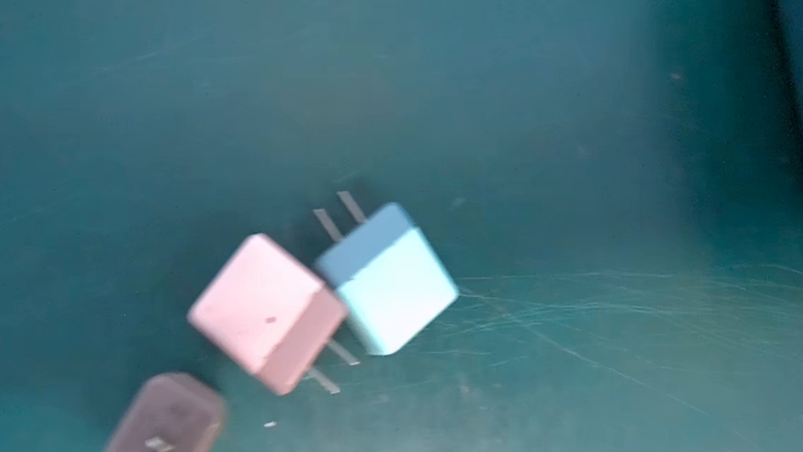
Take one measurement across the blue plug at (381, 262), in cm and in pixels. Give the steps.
Actual size ≈ 4.1 cm
Edges: (336, 292), (424, 236)
Apparent size = sqrt((424 - 336)^2 + (292 - 236)^2) = 104 px
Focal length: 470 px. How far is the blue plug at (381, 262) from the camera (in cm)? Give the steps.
Depth = focal length * actual size / apparent size = 470 * 4.1 / 104 = 18.5 cm
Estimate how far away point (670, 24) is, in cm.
25.1
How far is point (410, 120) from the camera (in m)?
0.217
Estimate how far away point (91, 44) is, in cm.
19.5
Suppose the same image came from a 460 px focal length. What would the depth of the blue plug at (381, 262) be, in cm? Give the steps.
Depth = focal length * actual size / apparent size = 460 * 4.1 / 104 = 18.1 cm
